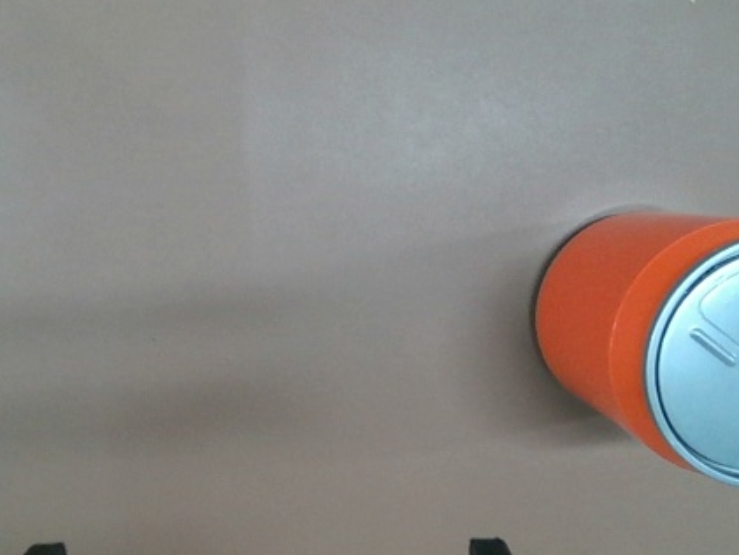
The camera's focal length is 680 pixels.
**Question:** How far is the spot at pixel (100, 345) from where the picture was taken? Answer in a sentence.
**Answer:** The spot at pixel (100, 345) sits 61.5 centimetres from the camera.

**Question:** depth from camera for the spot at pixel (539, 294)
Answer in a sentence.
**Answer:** In this image, the depth of the spot at pixel (539, 294) is roughly 61.9 centimetres.

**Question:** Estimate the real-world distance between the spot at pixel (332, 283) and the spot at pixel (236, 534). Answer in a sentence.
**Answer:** The Euclidean distance from the spot at pixel (332, 283) to the spot at pixel (236, 534) measures 26.5 centimetres.

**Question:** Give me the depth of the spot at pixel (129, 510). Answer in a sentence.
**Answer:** The spot at pixel (129, 510) lies at roughly 63.6 centimetres from the camera.

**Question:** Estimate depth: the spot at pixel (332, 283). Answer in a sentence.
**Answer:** The spot at pixel (332, 283) appears at a camera distance of 62.2 centimetres.

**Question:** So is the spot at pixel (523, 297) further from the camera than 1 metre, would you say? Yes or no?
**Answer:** No

